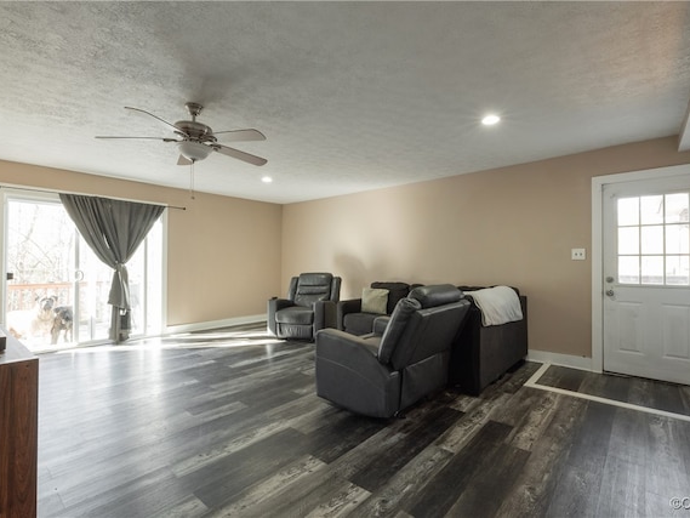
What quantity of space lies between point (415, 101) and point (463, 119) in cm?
57

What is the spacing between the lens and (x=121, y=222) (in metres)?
5.08

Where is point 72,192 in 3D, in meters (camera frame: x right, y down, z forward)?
(-3.71, -0.91, 4.70)

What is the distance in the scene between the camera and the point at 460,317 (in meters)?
2.81

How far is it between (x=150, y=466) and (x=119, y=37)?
2.48 m

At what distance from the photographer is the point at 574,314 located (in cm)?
368

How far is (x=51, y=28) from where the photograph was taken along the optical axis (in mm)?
1857

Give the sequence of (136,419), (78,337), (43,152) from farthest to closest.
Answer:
(78,337), (43,152), (136,419)

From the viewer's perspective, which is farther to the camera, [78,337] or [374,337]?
[78,337]

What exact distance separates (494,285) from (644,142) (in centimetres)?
216

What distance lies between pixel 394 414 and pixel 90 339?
4.67m

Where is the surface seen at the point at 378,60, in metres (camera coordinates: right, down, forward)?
(0.22, -1.23, 2.05)

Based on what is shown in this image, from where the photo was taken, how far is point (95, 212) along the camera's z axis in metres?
4.85

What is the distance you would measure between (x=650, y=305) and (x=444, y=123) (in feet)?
9.20

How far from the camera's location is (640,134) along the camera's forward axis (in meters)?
3.13

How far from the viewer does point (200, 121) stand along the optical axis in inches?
119

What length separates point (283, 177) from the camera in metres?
4.96

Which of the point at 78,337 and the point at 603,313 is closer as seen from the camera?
the point at 603,313

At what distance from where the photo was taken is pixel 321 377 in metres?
2.80

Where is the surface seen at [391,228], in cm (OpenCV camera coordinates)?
(77, -50, 542)

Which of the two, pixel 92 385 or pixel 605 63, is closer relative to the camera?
pixel 605 63

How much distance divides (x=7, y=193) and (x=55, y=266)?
1010mm

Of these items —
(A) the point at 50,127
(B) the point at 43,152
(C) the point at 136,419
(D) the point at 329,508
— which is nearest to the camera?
(D) the point at 329,508
